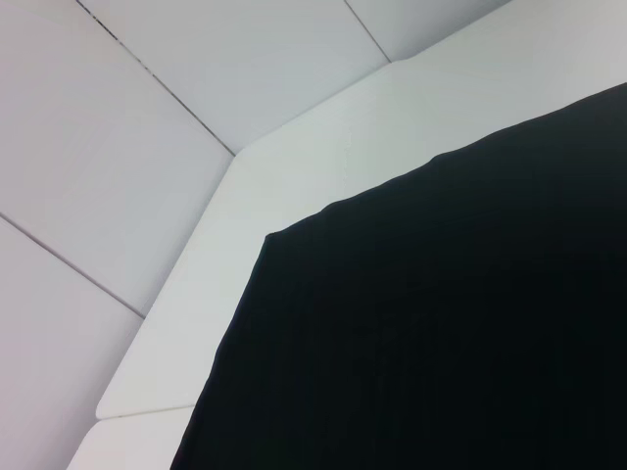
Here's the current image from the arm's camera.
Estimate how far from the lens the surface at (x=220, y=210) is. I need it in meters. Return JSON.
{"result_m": 1.066}
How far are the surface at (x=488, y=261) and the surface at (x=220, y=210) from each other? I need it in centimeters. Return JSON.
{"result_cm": 65.1}
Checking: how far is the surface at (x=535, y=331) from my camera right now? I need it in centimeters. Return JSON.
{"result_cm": 42.5}
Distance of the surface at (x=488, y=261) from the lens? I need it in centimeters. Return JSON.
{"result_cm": 50.3}
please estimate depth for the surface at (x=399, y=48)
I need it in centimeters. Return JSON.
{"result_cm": 90.1}
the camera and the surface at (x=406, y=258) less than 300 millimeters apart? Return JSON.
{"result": false}
